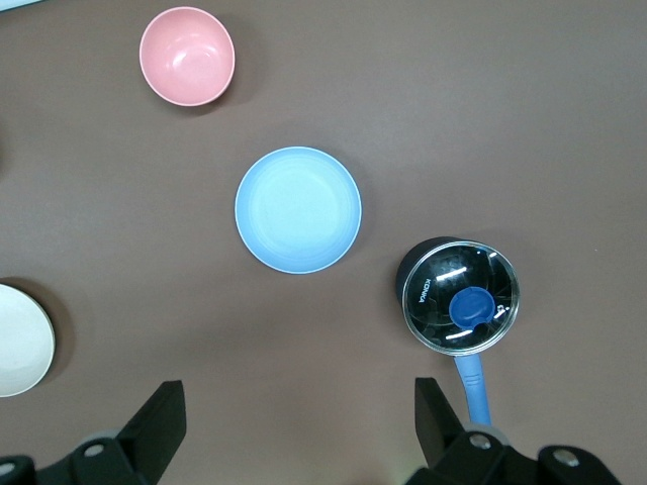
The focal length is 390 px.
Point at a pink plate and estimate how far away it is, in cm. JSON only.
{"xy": [187, 60], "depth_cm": 59.1}
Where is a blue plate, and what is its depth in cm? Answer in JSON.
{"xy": [297, 197], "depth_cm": 63.0}
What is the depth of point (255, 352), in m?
0.665
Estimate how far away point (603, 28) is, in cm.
59.1
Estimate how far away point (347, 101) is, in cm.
61.1
